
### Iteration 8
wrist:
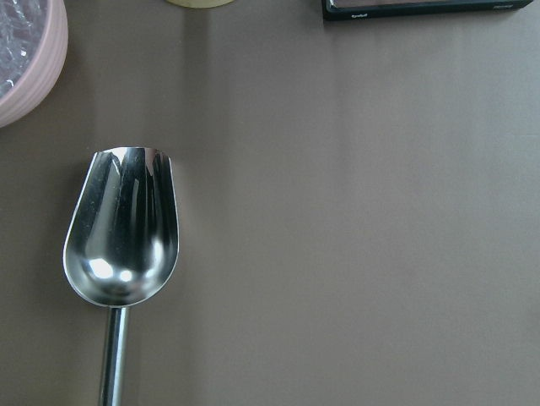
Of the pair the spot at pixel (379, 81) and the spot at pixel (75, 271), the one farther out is the spot at pixel (379, 81).
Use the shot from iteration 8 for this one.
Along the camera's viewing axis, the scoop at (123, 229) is fourteen inches out.
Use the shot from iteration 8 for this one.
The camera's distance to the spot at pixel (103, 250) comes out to fourteen inches.

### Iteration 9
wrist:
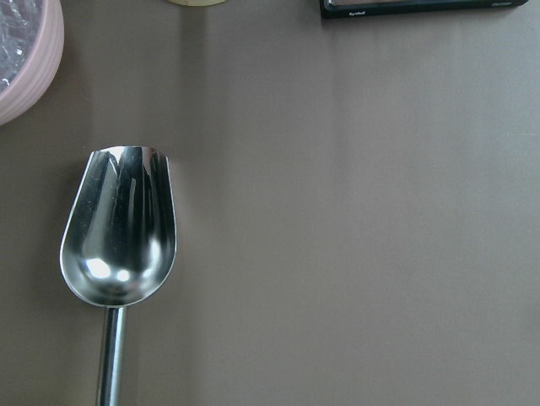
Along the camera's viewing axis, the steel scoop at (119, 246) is fourteen inches out.
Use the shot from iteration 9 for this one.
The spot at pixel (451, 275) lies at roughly fifteen inches from the camera.
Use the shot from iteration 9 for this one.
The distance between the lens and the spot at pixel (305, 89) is fifteen inches.
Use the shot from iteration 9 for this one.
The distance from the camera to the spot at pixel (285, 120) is fifteen inches.
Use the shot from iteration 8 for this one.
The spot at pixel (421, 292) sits fifteen inches from the camera.
